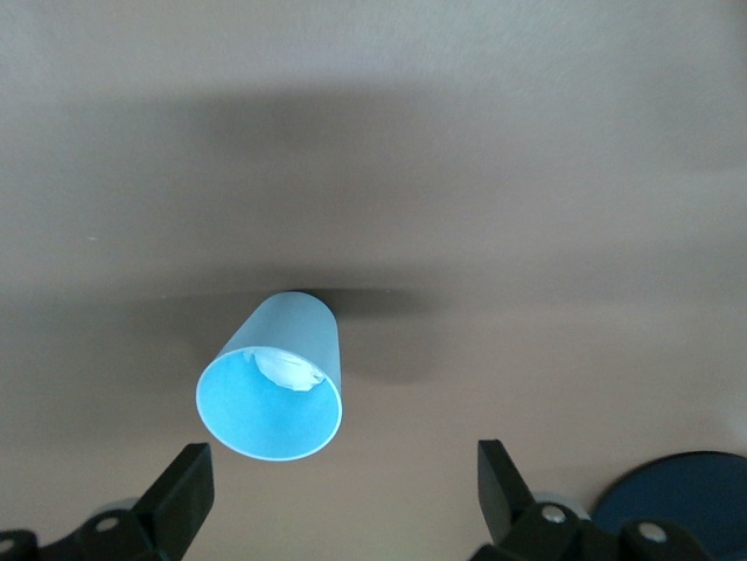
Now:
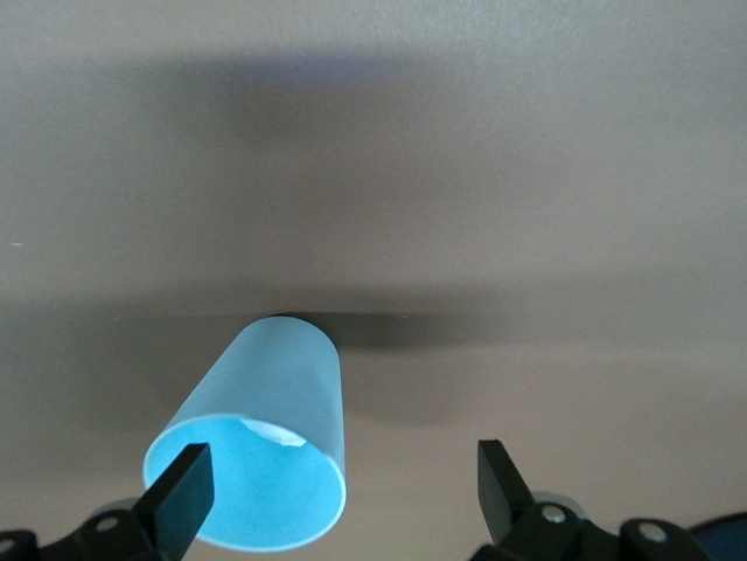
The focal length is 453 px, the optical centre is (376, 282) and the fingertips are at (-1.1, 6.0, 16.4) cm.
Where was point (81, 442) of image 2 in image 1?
[131, 401]
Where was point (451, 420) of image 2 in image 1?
[431, 375]
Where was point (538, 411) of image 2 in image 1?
[504, 367]
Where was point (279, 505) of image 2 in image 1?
[290, 431]
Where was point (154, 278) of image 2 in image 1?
[193, 264]
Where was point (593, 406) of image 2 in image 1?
[549, 361]
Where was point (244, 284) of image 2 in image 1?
[262, 267]
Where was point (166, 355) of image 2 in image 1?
[200, 326]
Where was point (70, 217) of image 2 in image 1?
[131, 217]
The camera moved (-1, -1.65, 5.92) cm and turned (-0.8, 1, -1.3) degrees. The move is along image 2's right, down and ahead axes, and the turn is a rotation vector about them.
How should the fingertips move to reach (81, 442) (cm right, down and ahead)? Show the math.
Match in image 1: (131, 401)
Lens distortion: small
Corrected for the turn = (131, 401) rotated by (0.8, -1, 1.3) degrees = (119, 390)
Shift in y = 390 − 442 = -52 px
Pixels from centre = 390 − 282 = 108 px
Depth = (focal length × move down − pixels from centre × move ahead) / shift = (453 × (-1.65) − 108 × 5.92) / (-52) = (-747.45 − 639.36) / (-52) = -1386.81 / (-52) = 26.7 cm
Right of the camera ≈ -17.6 cm
Down from the camera ≈ 9.5 cm
From the fingertips = (right, down, depth) − fingertips = (-17.6, 9.5, 26.7) − (-1.1, 6.0, 16.4) = (-16.5, 3.5, 10.3) cm
Between the fingers? no
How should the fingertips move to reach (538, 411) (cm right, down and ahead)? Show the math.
Match in image 1: (504, 367)
Lens distortion: small
Corrected for the turn = (504, 367) rotated by (0.8, -1, 1.3) degrees = (493, 363)
Shift in y = 363 − 411 = -48 px
Pixels from centre = 363 − 282 = 81 px
Depth = (focal length × move down − pixels from centre × move ahead) / shift = (453 × (-1.65) − 81 × 5.92) / (-48) = (-747.45 − 479.52) / (-48) = -1226.97 / (-48) = 25.6 cm
Right of the camera = (x − centre x) × depth / focal length = (538 − 376) × 25.6 / 453 = 9.2 cm
Down from the camera = (y − centre y) × depth / focal length = (411 − 282) × 25.6 / 453 = 7.3 cm
From the fingertips = (right, down, depth) − fingertips = (9.2, 7.3, 25.6) − (-1.1, 6.0, 16.4) = (10.3, 1.3, 9.2) cm
Between the fingers? no
